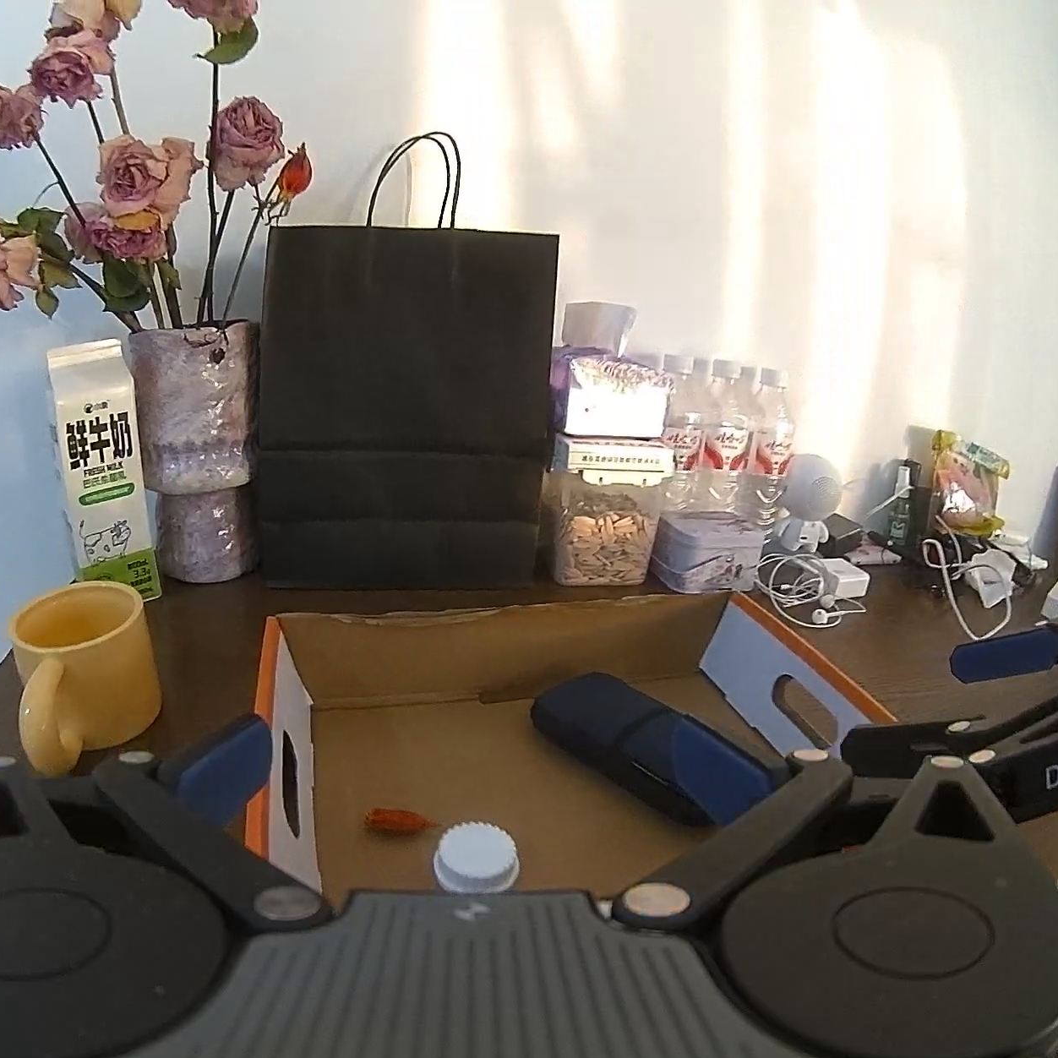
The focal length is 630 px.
In the depth comparison of the yellow mug at (86, 677) and the milk carton at (103, 470), the closer one is the yellow mug.
Measured from the camera, the farther of the open cardboard box at (504, 668) and the black paper bag at (407, 406) is the black paper bag.
The black paper bag at (407, 406) is roughly 0.257 m across.
